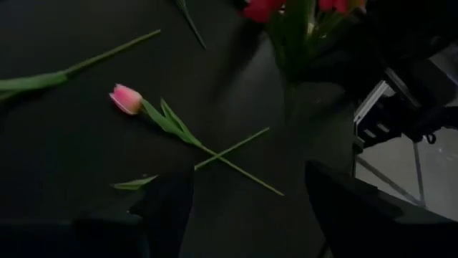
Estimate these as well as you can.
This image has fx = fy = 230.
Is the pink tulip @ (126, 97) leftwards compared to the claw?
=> Yes.
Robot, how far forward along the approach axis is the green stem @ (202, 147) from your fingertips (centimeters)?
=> 25.9
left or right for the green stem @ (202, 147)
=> left
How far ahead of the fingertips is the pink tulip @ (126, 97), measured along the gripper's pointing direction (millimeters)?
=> 238
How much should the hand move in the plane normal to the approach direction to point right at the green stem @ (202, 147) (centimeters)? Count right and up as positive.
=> (-5.7, -10.2)
